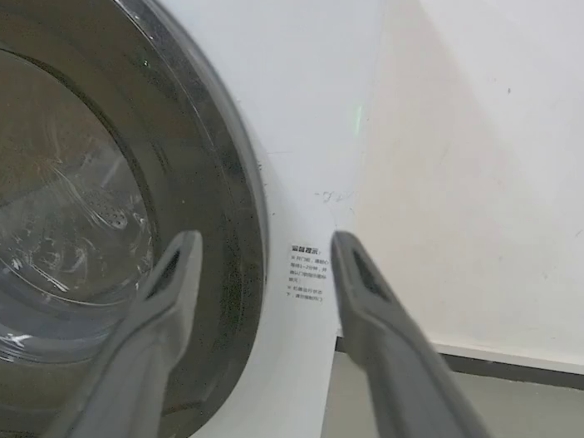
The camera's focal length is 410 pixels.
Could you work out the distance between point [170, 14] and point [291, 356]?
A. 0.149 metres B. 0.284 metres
B
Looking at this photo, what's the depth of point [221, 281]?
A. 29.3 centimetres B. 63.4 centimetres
A
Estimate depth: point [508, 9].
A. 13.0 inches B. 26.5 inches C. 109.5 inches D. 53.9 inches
B
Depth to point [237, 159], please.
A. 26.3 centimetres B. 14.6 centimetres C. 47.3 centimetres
A
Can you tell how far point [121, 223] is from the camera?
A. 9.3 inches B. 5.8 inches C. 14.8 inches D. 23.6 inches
C
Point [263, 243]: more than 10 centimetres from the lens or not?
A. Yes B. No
A
